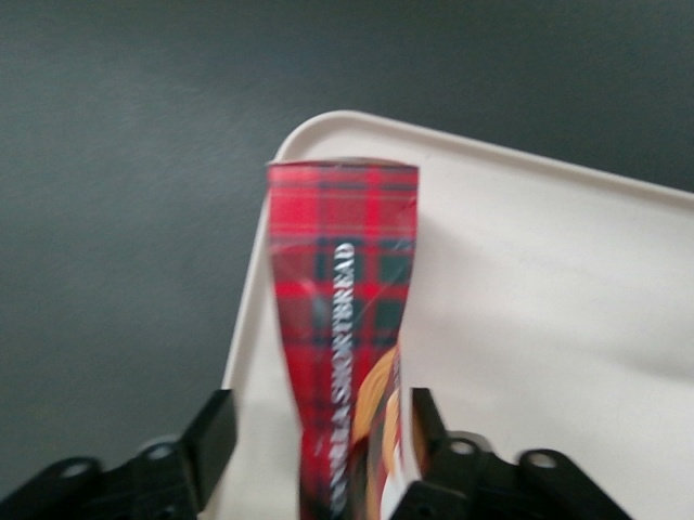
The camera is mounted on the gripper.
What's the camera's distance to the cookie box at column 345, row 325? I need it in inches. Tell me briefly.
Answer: Looking through the camera, the cookie box at column 345, row 325 is about 4.2 in away.
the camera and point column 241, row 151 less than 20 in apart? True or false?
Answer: True.
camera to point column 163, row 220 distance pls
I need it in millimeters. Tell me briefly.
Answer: The z-distance from the camera to point column 163, row 220 is 218 mm.
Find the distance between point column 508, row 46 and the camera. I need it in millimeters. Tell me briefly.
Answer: In this image, the depth of point column 508, row 46 is roughly 213 mm.
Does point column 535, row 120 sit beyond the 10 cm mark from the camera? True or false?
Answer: True.
